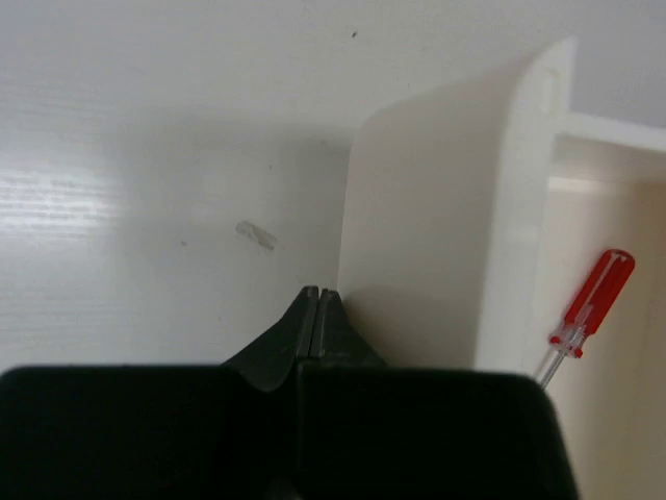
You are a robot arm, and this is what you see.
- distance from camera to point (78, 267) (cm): 24
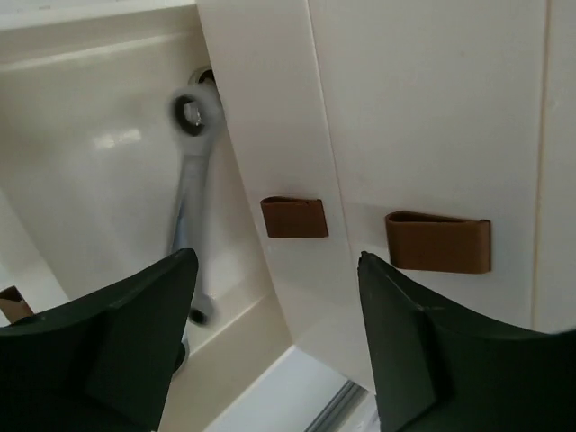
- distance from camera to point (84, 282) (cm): 23
